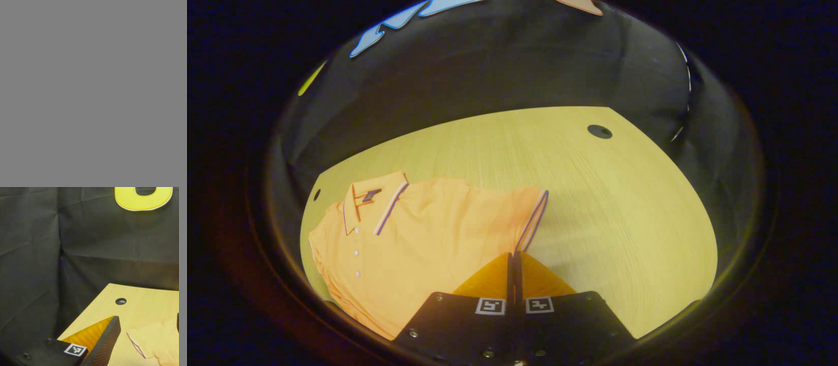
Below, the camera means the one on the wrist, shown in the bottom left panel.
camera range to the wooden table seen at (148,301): 58.6 cm
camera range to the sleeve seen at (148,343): 37.4 cm
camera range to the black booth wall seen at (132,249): 63.1 cm
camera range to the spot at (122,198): 53.3 cm
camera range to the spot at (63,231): 92.6 cm
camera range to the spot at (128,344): 39.8 cm
